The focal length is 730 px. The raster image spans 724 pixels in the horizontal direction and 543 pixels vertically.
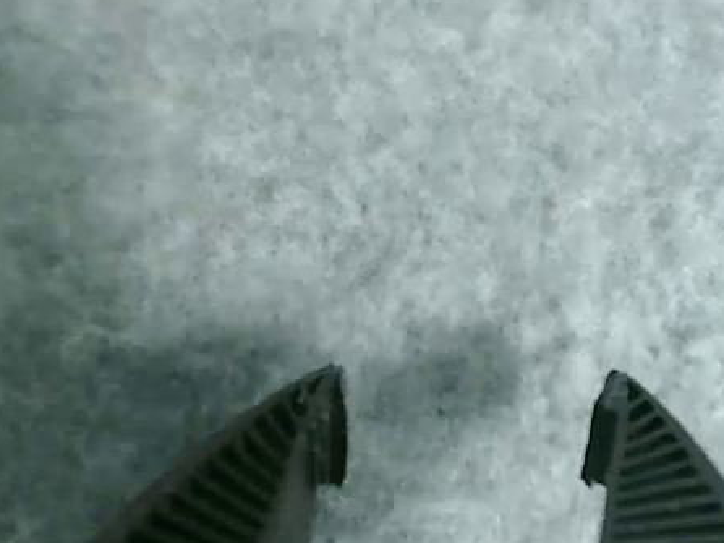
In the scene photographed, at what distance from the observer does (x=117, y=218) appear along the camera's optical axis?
0.152 m

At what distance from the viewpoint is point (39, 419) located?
0.145m

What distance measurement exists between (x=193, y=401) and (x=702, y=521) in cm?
9.3

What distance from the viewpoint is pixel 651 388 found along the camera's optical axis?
0.476ft

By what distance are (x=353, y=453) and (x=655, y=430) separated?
5.8cm

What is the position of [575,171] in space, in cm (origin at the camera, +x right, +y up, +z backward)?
(4.6, 2.1, -15.4)

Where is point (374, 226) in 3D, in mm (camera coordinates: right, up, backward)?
(3, 9, -152)

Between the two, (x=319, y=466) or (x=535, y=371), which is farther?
(x=535, y=371)

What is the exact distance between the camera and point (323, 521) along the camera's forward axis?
0.141 meters

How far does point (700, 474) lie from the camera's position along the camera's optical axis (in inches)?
3.87

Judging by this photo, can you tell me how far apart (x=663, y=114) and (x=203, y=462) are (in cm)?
12.0

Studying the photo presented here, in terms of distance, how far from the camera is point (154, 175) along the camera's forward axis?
0.504ft

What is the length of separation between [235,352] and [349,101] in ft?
0.190

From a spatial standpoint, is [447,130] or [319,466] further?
[447,130]

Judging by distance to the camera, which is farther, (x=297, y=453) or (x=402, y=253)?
(x=402, y=253)

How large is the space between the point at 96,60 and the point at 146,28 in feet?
0.042

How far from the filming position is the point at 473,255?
0.494 feet

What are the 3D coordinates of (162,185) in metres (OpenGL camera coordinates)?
(-0.041, 0.018, -0.153)

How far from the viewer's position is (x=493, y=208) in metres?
0.152

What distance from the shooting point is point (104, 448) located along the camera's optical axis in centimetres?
14.4

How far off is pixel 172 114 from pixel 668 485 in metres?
0.118
